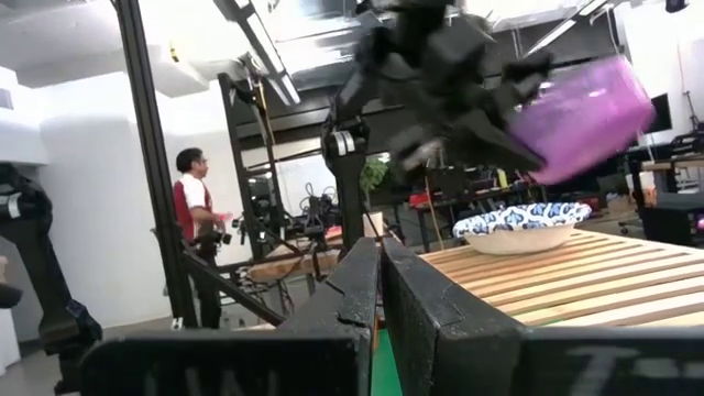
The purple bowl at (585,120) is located 238 mm from the end effector's fingertips.
